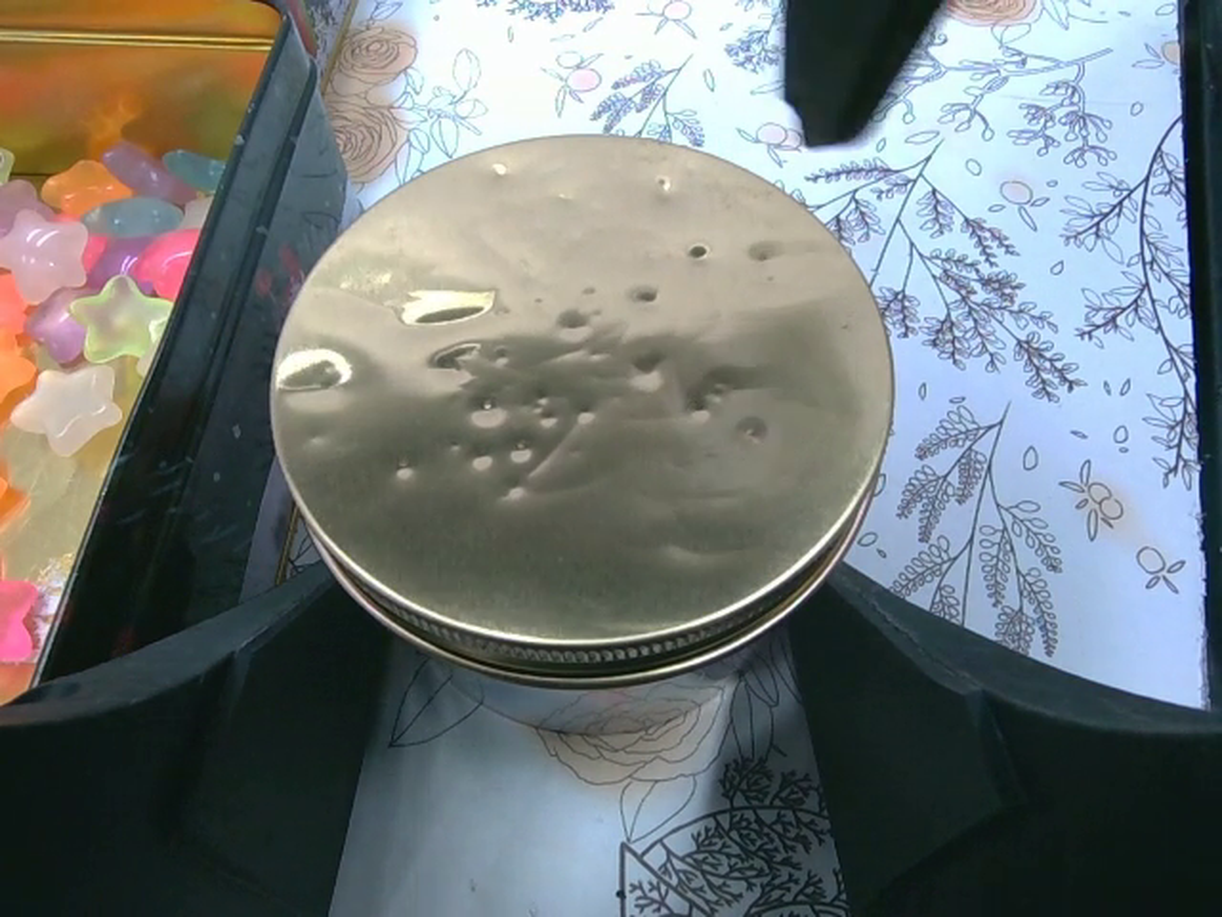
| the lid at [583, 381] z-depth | 9.5 cm |
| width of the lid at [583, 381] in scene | 7.8 cm |
